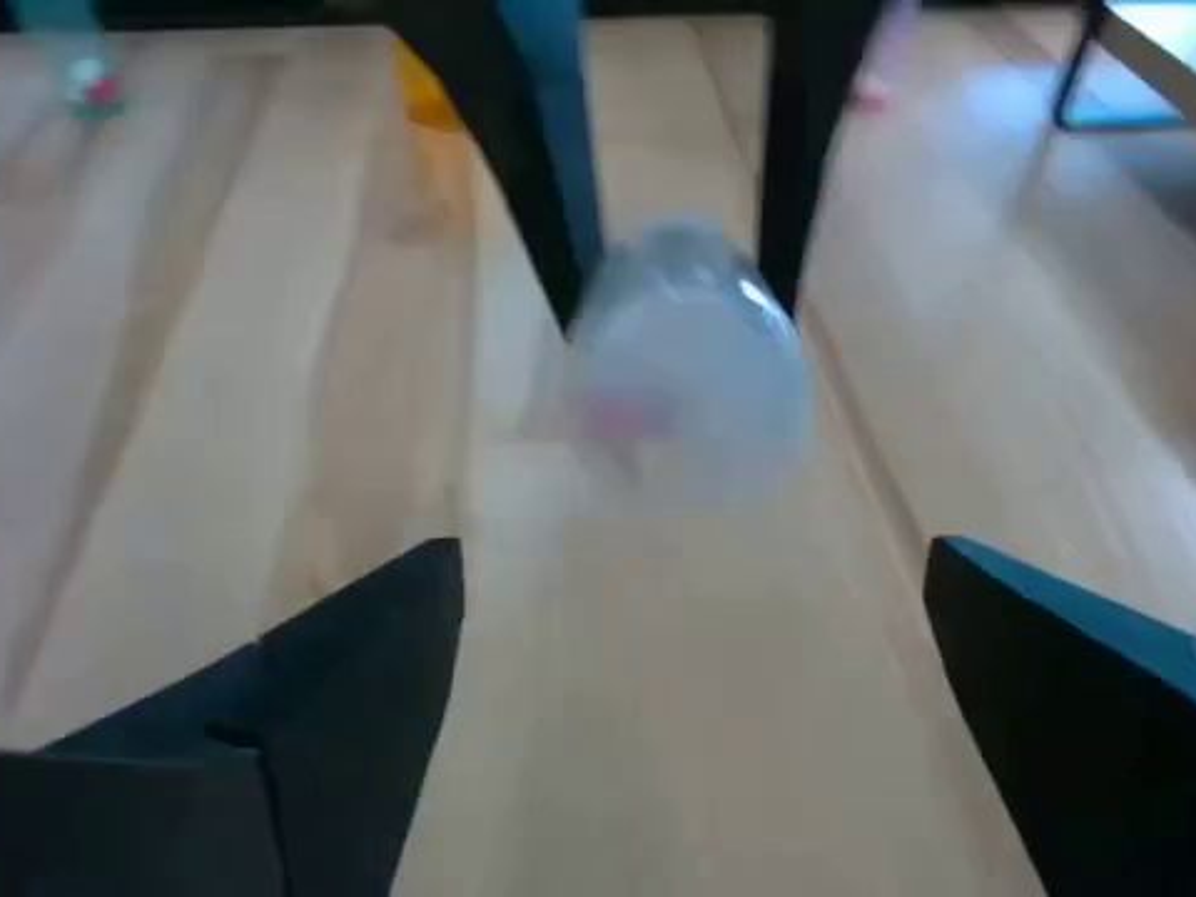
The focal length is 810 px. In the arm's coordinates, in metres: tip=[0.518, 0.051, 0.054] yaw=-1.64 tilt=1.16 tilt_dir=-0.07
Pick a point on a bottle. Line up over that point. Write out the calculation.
Bottle: at (691, 365)
Spot straight below the gripper: (693, 773)
Gap right in the picture ≈ -0.003 m
Gap up in the picture ≈ 0.018 m
Picture right, in the arm's axes = (cos(yaw), sin(yaw)) = (cos(-1.64), sin(-1.64)) = (-0.069, -0.998)
Picture up, in the arm's axes = (-sin(yaw), cos(yaw)) = (0.998, -0.069)
Move = gap right × picture right + gap up × picture up = -0.003 × (-0.069, -0.998) + 0.018 × (0.998, -0.069) = (0.018, 0.002) m
Target = tip + move = (0.518, 0.051) + (0.018, 0.002) = (0.536, 0.053) m
Distance to move = √(0.018² + 0.002²) = 0.018 m
Lined up already (within 0.02 m)? 0.018 < 0.02, so yes
